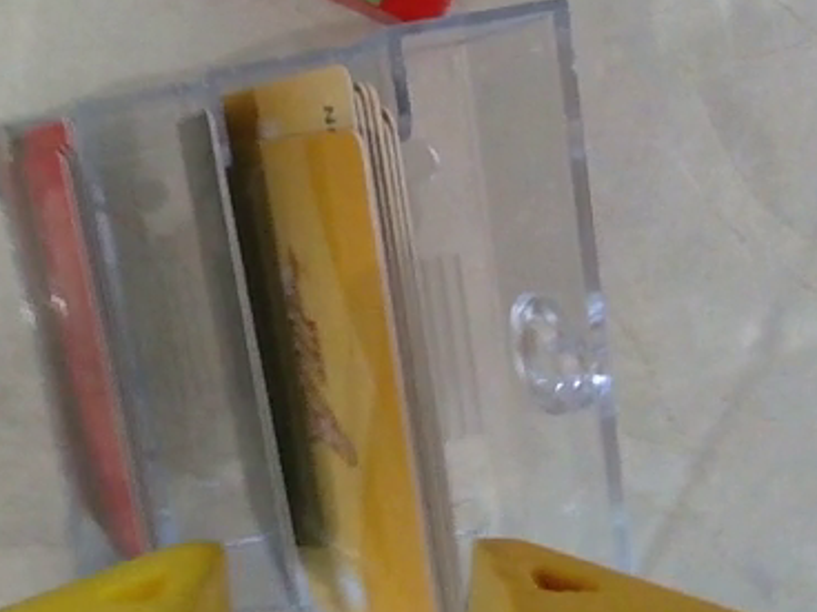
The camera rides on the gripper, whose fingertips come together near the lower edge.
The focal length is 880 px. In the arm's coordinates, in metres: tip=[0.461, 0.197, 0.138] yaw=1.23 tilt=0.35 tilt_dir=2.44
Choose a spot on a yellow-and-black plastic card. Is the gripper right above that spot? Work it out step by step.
Yellow-and-black plastic card: pixel (349, 327)
Spot straight below the gripper: (310, 452)
Offset right in the picture ≈ 0.004 m
Offset up in the picture ≈ 0.023 m
Picture right, in the arm's axes = (cos(yaw), sin(yaw)) = (cos(1.23), sin(1.23)) = (0.334, 0.942)
Picture up, in the arm's axes = (-sin(yaw), cos(yaw)) = (-0.942, 0.334)
Move = offset right * picture right + offset up * picture up = 0.004 * (0.334, 0.942) + 0.023 * (-0.942, 0.334) = (-0.020, 0.011) m
Goal = tip + move = (0.461, 0.197) + (-0.020, 0.011) = (0.441, 0.208) m
Distance to move = sqrt((-0.020)^2 + 0.011^2) = 0.023 m
Lined up (within 0.02 m)? 0.023 >= 0.02, so no
